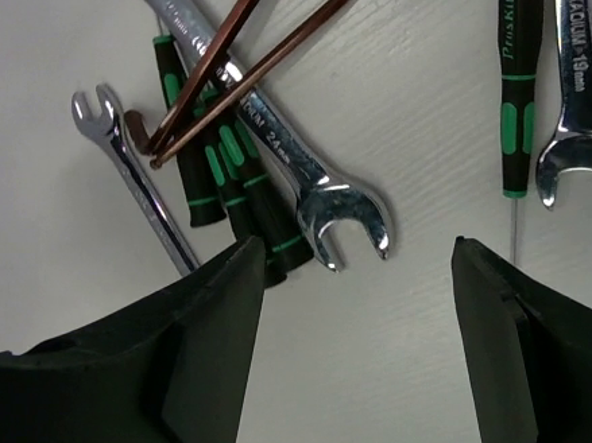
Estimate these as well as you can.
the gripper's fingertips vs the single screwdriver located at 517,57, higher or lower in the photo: Lower
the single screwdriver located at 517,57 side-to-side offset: Right by 0.058 m
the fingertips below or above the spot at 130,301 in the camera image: Above
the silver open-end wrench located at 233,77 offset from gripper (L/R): Left by 0.058 m
